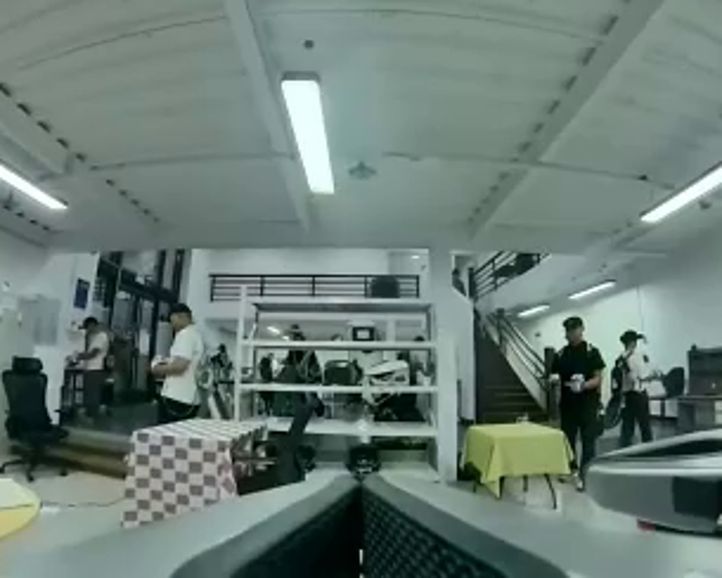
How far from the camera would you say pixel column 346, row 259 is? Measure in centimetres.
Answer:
629.0 centimetres
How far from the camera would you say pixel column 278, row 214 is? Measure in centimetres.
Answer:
409.2 centimetres
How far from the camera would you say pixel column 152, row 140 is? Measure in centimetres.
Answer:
266.4 centimetres
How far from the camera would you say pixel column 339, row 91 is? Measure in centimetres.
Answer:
226.5 centimetres
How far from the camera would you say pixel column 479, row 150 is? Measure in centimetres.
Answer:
286.1 centimetres
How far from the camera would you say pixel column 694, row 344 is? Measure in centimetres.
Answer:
401.0 centimetres
